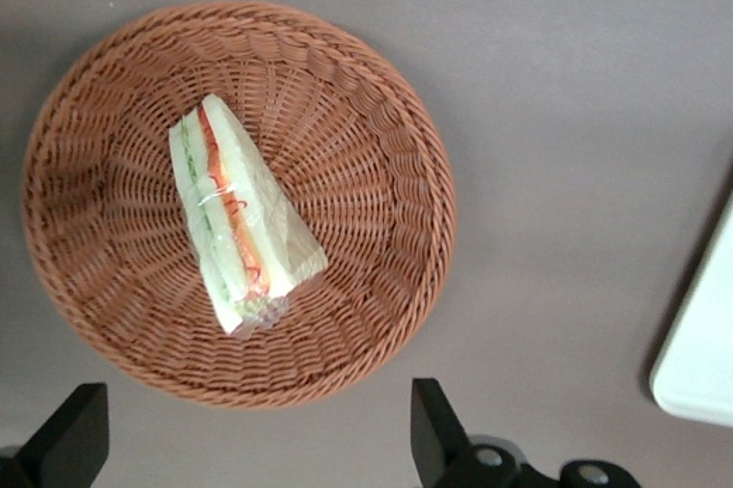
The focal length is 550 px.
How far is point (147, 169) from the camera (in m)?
0.397
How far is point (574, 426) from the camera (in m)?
0.484
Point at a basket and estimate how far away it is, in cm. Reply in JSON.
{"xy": [96, 111], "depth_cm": 36.8}
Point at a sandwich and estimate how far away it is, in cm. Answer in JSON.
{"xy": [244, 221], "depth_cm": 31.9}
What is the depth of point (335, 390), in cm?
40.2
